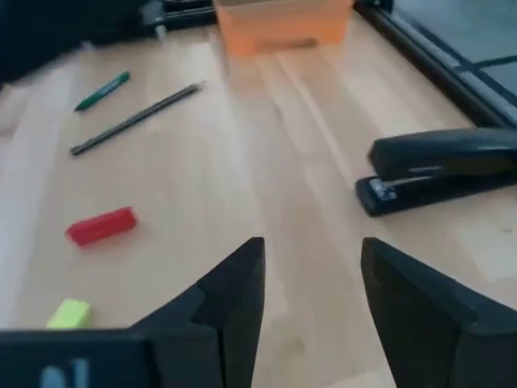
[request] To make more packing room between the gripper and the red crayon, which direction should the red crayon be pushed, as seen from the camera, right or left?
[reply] left
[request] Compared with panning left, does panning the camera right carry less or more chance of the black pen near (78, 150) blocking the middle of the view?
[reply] less
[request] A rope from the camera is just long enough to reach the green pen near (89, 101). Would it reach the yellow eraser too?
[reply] yes
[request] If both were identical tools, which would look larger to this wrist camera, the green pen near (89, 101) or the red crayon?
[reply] the red crayon
